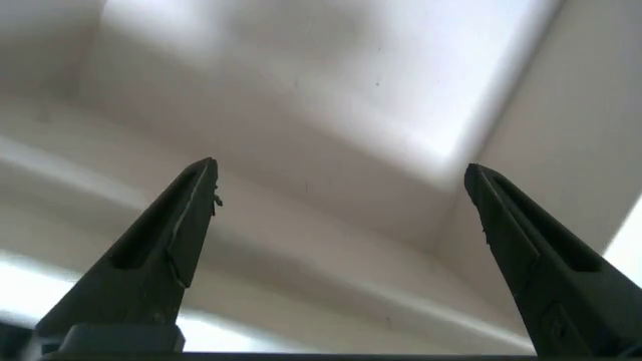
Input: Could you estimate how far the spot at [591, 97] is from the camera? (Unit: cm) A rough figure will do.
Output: 22 cm
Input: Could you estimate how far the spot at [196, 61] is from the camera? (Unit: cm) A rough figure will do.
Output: 24 cm
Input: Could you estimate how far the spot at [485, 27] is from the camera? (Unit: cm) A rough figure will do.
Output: 28 cm
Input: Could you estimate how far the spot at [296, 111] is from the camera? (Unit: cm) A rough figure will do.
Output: 27 cm
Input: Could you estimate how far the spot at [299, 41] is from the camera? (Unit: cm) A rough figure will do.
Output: 26 cm
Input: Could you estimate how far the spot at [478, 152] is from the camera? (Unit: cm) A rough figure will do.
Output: 30 cm
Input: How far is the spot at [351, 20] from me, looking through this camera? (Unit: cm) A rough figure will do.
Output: 26 cm
